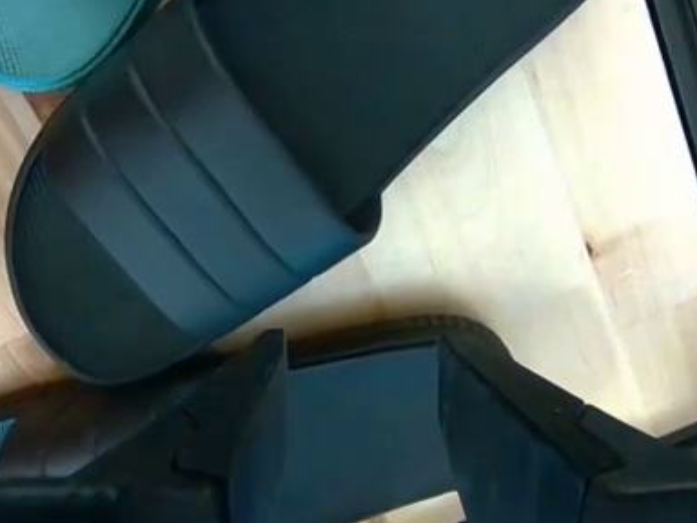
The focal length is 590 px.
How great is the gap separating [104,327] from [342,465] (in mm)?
118

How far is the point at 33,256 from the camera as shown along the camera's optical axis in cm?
21.3

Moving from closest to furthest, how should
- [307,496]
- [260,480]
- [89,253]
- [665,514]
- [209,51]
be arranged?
[665,514] → [260,480] → [209,51] → [89,253] → [307,496]

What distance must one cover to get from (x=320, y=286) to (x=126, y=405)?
93mm

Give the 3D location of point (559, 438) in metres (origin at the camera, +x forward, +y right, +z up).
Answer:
(0.068, 0.024, -0.020)

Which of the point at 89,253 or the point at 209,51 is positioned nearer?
the point at 209,51

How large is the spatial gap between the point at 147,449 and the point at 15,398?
24.1cm

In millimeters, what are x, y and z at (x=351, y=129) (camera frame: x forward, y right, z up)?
(198, 1, 44)

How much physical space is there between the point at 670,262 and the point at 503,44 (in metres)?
0.138

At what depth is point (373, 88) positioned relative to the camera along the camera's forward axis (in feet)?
0.643

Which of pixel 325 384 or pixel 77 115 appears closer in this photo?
pixel 77 115

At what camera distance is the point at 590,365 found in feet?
0.927

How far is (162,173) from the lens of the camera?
183 mm

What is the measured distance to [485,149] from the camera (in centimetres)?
24.6

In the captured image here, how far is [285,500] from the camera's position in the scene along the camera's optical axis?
26.4 cm

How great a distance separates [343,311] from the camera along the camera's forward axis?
26.2 cm

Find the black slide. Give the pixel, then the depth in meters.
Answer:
(356,393), 0.250 meters

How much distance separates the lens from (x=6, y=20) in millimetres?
191
